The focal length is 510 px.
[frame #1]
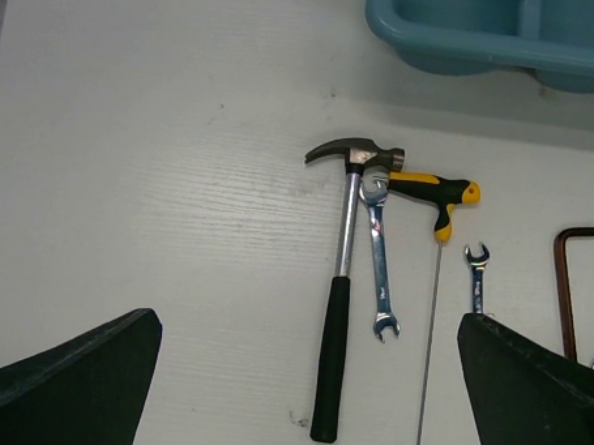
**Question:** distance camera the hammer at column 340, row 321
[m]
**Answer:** Approximately 0.390 m

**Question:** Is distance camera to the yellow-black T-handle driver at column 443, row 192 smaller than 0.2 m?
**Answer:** No

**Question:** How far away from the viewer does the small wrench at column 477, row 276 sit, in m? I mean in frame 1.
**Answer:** Approximately 0.410 m

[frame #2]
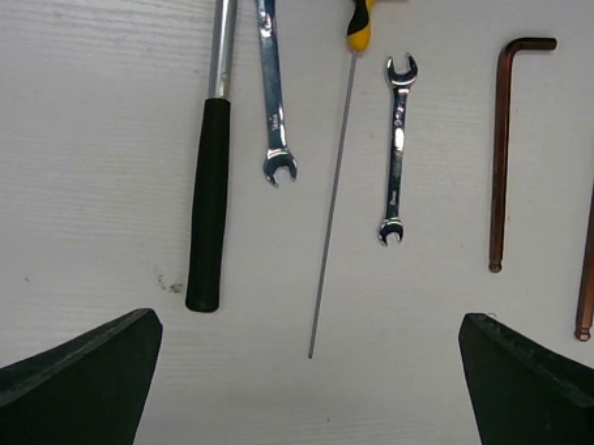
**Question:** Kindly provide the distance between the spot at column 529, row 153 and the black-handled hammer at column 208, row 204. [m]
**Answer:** Approximately 0.221 m

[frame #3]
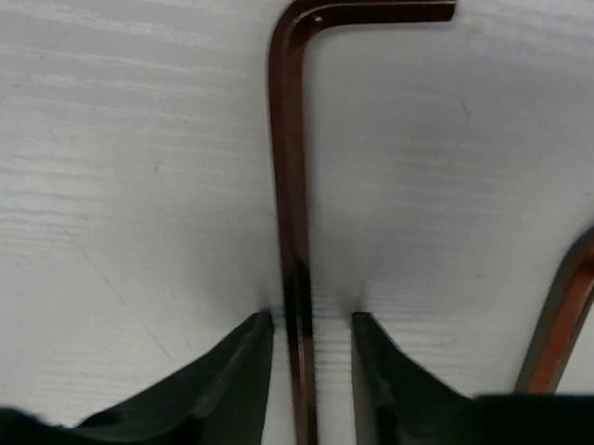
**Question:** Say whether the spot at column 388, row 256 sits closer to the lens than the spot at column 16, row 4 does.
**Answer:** No

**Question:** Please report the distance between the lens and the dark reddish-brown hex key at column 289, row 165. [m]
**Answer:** Approximately 0.124 m

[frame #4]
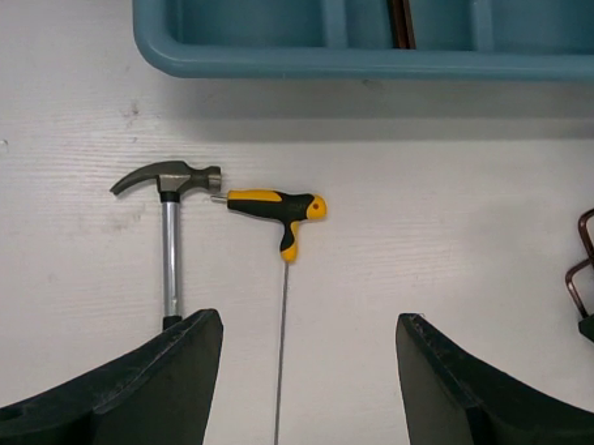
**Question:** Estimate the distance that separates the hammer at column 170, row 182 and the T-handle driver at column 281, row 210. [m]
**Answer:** Approximately 0.086 m

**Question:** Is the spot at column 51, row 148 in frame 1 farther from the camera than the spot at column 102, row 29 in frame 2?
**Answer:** Yes

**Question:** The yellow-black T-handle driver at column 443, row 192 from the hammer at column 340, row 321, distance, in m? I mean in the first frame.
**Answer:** Approximately 0.135 m

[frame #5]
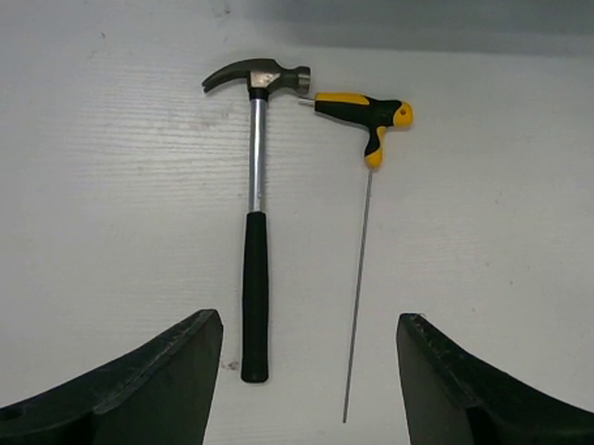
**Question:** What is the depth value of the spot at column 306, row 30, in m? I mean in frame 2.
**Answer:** Approximately 0.312 m

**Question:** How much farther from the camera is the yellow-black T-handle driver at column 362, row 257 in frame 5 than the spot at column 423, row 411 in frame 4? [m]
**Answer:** 0.291 m

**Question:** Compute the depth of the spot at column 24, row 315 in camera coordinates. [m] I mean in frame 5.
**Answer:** Approximately 0.376 m

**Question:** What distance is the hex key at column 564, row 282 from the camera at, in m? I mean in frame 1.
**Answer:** Approximately 0.408 m

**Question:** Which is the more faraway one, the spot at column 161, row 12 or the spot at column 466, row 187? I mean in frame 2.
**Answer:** The spot at column 466, row 187

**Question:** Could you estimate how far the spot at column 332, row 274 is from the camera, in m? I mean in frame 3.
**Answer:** Approximately 0.140 m

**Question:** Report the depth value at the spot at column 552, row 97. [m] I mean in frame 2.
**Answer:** Approximately 0.347 m

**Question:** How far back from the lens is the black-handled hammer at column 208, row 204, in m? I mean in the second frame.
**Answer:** Approximately 0.304 m

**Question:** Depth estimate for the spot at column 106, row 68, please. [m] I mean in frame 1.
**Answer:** Approximately 0.451 m

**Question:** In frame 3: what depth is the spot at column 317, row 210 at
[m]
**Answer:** Approximately 0.132 m

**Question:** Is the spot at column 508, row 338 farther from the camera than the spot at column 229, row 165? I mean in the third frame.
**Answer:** Yes

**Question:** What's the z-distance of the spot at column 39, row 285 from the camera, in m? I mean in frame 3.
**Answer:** Approximately 0.139 m

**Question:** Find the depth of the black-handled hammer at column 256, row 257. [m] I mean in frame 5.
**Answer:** Approximately 0.381 m

